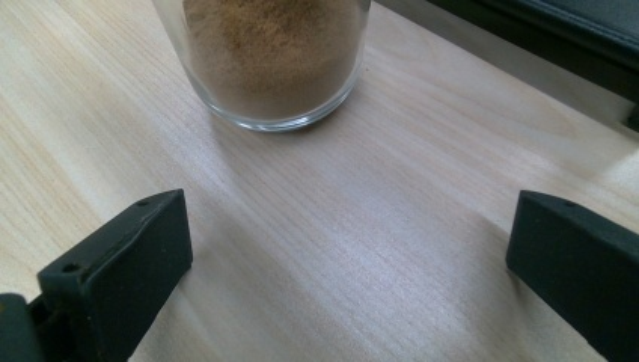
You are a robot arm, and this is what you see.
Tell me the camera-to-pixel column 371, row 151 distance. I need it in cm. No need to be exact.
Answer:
16
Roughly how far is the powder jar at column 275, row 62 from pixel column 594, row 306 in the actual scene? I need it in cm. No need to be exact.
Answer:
12
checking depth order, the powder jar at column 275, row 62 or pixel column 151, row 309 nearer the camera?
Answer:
pixel column 151, row 309
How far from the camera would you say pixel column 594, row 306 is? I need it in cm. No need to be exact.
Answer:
7
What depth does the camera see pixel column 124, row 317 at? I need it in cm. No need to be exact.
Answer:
7
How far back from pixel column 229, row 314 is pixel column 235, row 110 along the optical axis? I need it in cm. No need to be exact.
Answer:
2
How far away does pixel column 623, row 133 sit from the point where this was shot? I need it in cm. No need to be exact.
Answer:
16
